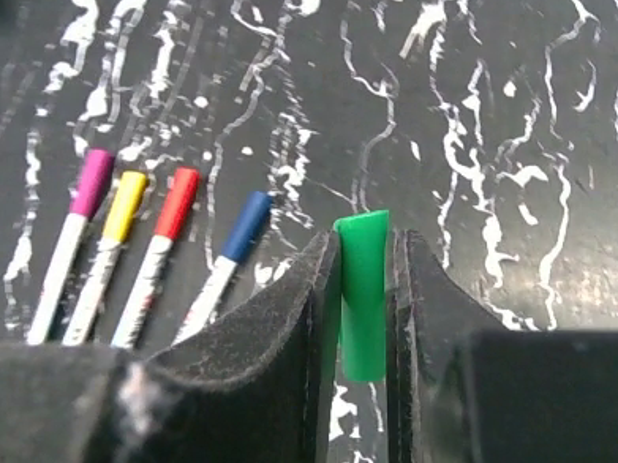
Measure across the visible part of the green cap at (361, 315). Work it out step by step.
Physical size ≈ 4.0 cm
Edge pixels: (361, 215), (361, 380)
Size in pixels = 380 − 215 = 165 px
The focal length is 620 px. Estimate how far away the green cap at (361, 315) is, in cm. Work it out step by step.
Depth = focal length × physical size / size in pixels = 620 × 4.0 / 165 = 15.0 cm
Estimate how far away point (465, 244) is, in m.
0.315
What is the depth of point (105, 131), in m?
0.398
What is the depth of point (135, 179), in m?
0.370
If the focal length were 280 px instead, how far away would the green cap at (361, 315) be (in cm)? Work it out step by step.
Depth = focal length × physical size / size in pixels = 280 × 4.0 / 165 = 6.8 cm
